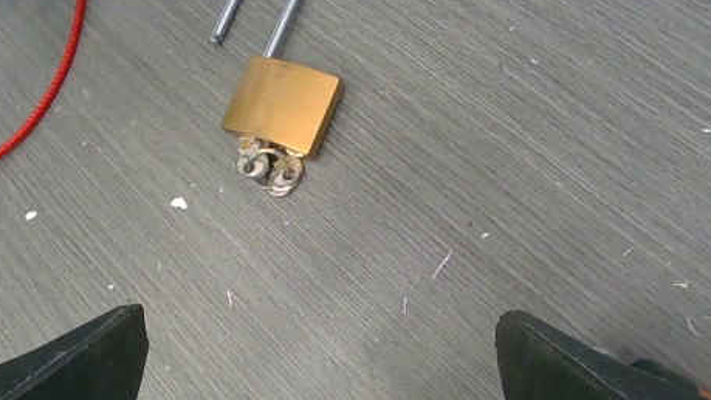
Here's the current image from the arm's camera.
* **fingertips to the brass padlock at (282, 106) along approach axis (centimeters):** 18.1
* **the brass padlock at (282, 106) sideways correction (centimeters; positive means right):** -2.2
